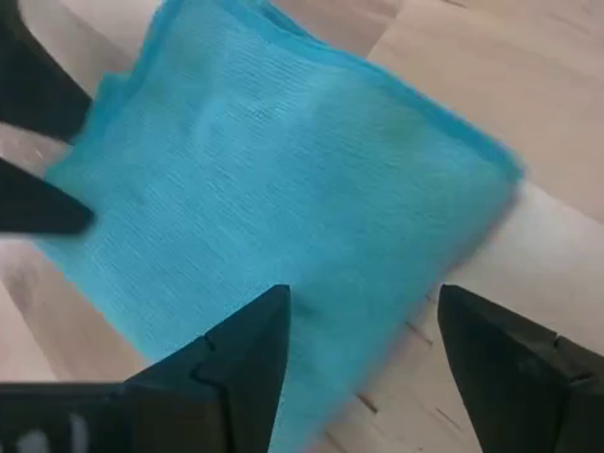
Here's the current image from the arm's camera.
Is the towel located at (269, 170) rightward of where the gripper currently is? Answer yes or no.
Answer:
no
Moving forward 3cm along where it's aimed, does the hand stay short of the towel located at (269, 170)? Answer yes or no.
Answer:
yes
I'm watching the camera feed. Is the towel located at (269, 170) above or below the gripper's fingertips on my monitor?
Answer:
above
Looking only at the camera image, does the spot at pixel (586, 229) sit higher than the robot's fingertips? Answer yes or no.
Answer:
yes
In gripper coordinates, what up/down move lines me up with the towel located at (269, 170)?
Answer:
up by 2.5cm
